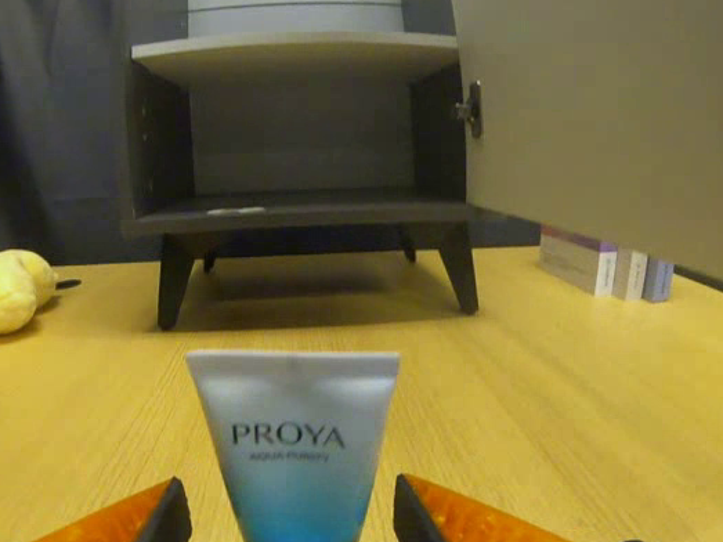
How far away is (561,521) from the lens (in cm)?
17.1

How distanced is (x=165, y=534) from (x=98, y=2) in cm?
124.6

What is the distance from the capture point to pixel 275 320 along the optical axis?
0.487 meters

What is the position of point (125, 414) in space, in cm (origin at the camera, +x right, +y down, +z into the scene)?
(-16.1, 11.4, 26.8)

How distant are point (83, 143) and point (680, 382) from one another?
106.6cm

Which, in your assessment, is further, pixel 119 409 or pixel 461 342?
pixel 461 342

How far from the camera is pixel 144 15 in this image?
0.372 meters

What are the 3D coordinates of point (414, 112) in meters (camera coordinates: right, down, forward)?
(0.085, -0.273, 0.645)

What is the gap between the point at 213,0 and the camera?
56.9 centimetres

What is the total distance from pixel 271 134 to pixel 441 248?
0.331m

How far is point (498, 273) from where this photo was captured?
0.673 m

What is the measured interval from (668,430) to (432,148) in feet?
1.523

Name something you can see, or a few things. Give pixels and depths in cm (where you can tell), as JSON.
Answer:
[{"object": "table", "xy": [618, 426], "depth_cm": 25.1}, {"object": "tube", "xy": [293, 474]}, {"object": "cabinet", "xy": [293, 40], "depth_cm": 37.0}]

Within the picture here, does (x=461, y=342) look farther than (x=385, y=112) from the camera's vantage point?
No

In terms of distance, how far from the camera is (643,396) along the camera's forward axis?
0.942 feet

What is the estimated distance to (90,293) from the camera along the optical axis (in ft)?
1.890

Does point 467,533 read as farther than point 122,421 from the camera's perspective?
No

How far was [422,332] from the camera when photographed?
44.0 cm
